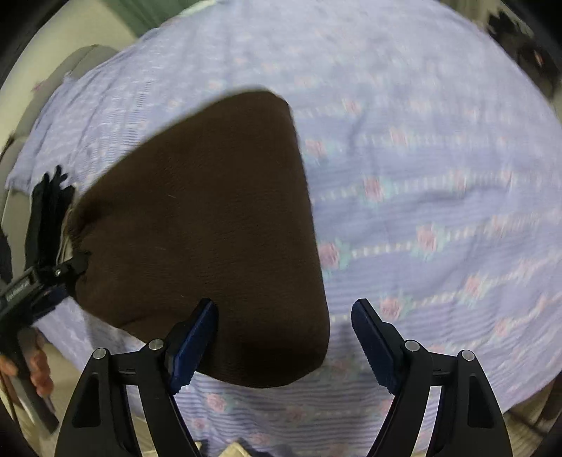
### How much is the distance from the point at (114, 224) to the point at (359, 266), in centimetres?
roughly 22.2 centimetres

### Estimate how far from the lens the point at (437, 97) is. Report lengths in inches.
roughly 6.1 inches

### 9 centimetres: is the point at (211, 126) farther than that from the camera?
yes

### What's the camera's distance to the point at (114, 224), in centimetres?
roughly 16.3 centimetres

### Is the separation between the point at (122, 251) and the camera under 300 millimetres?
yes

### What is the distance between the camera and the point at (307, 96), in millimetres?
roughly 191 millimetres

